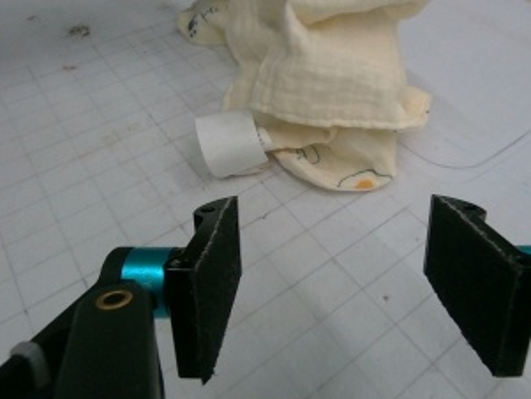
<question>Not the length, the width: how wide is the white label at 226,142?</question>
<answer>Around 29 mm</answer>
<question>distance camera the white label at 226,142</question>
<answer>Around 197 mm</answer>
